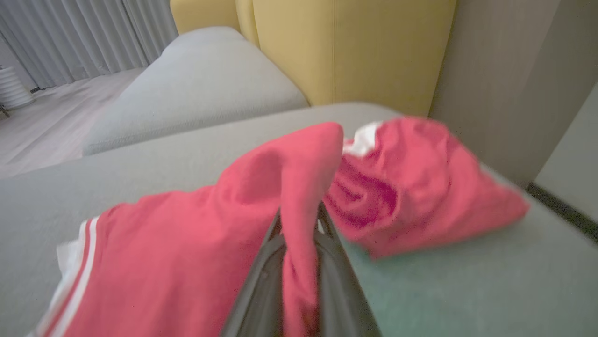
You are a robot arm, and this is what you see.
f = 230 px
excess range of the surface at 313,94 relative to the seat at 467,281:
17.2 inches
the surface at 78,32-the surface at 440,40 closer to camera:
the surface at 440,40
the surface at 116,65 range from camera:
112.2 inches
